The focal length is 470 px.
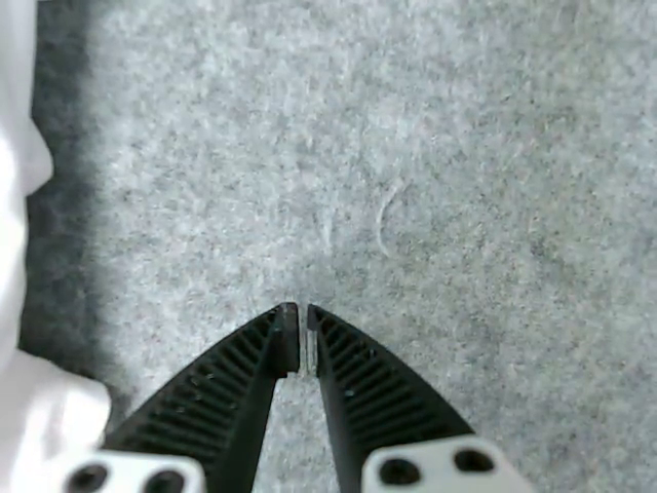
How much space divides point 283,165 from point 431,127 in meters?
0.042

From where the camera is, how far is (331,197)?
5.13 inches

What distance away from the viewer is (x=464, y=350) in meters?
0.136

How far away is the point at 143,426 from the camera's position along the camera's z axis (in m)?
0.085

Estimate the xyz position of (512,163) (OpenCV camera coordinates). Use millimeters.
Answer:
(55, -22, 132)

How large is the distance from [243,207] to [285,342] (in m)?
0.039

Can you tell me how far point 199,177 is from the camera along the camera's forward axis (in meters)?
0.128

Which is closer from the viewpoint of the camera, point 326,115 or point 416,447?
point 416,447

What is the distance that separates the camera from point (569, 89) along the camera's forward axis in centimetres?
13.1

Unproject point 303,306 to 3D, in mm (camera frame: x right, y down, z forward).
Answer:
(-4, 19, 133)

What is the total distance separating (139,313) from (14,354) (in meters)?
0.030

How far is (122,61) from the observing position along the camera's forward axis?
0.125 metres

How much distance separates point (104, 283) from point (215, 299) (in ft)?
0.100

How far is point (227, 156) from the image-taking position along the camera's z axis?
12.8cm

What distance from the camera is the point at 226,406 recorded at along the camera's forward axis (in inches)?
3.56

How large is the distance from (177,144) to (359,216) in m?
0.054

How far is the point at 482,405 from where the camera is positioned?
13.8 centimetres

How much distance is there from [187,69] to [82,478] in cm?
9.8

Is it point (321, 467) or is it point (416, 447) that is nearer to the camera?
point (416, 447)

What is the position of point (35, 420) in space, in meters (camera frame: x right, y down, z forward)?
(-0.068, 0.043, 0.112)
